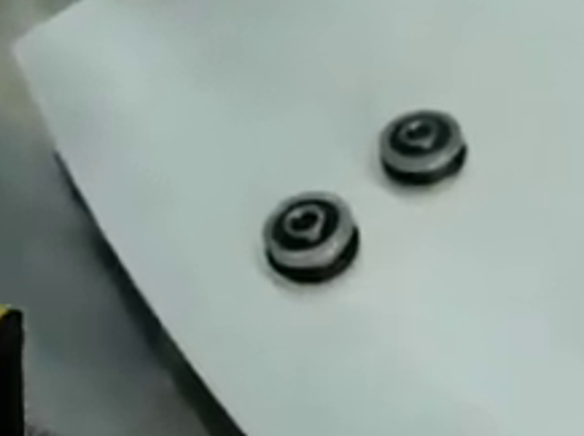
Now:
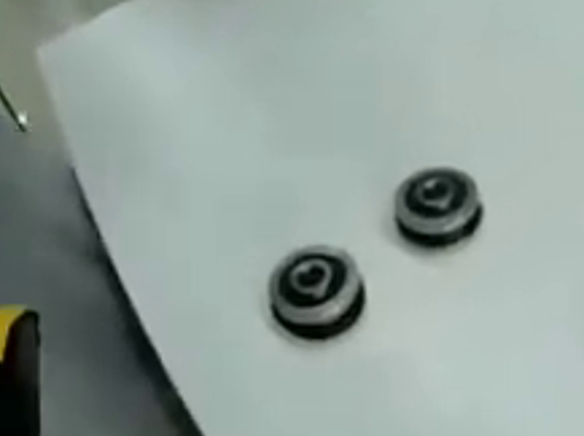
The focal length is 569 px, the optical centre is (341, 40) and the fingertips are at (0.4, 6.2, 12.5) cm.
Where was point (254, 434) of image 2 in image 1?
[260, 385]
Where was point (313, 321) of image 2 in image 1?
[308, 265]
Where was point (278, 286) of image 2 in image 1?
[272, 233]
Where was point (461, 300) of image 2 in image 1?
[451, 238]
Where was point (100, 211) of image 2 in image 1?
[89, 190]
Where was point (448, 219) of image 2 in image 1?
[432, 157]
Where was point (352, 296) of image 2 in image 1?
[346, 239]
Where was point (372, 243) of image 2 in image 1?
[360, 185]
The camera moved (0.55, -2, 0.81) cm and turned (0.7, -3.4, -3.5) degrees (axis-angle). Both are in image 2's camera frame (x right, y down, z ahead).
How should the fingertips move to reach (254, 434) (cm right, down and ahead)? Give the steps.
Same point in image 1: (260, 385)
Lens distortion: too large to triangulate
Estimated depth ≈ 18.8 cm
Right of the camera ≈ -3.5 cm
Down from the camera ≈ 15.9 cm
From the fingertips = (right, down, depth) - fingertips = (-3.5, 15.9, 18.8) - (0.4, 6.2, 12.5) = (-3.9, 9.7, 6.3) cm
Between the fingers? no
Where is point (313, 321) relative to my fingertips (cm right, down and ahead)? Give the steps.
Same point in image 1: (308, 265)
Lens distortion: too large to triangulate
Estimated depth ≈ 22.0 cm
Right of the camera ≈ -1.2 cm
Down from the camera ≈ 11.9 cm
From the fingertips = (right, down, depth) - fingertips = (-1.2, 11.9, 22.0) - (0.4, 6.2, 12.5) = (-1.6, 5.7, 9.5) cm
Between the fingers? no
